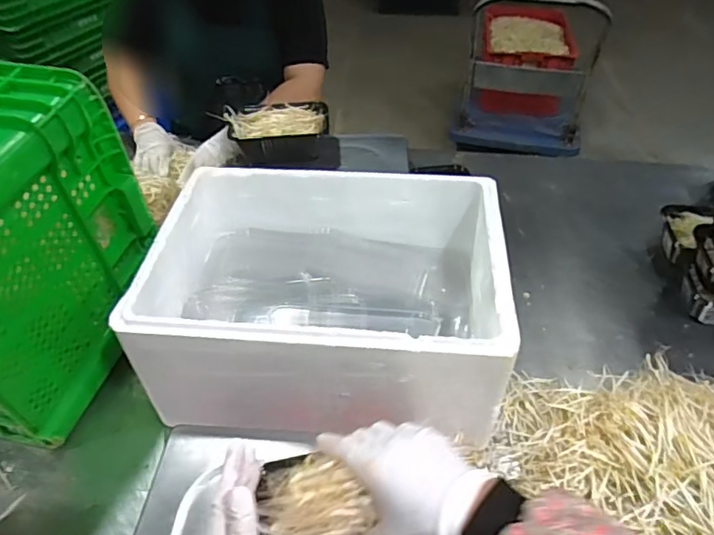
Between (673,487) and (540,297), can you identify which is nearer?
(673,487)

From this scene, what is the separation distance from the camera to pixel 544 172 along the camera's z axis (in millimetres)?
1152

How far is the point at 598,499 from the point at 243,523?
0.464 m

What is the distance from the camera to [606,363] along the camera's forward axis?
2.659 feet

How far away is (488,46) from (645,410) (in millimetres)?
2173

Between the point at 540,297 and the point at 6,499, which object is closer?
the point at 6,499

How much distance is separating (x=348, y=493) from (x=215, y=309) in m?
0.399

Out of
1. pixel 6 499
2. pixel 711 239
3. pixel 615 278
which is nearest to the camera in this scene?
pixel 6 499

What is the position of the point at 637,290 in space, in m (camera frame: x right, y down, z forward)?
(0.476, 0.039, 0.924)

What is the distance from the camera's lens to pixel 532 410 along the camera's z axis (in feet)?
2.455

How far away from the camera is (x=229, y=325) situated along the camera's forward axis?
0.617 m

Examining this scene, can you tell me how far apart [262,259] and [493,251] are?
36.1 cm

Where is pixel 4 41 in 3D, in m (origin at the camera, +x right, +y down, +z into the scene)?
(-1.235, -0.791, 1.905)

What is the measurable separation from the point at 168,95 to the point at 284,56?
0.904 ft

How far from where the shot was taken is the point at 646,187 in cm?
112.8

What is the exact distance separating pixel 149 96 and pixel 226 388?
814 mm

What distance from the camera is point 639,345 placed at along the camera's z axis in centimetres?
84.5

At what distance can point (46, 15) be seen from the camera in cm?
187.2

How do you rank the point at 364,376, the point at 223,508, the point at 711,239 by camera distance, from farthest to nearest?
1. the point at 711,239
2. the point at 364,376
3. the point at 223,508

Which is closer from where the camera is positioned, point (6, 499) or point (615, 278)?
point (6, 499)

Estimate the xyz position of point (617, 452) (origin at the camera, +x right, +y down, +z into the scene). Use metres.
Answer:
(0.328, 0.232, 0.684)

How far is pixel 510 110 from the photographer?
2.474 m

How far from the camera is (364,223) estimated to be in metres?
0.836
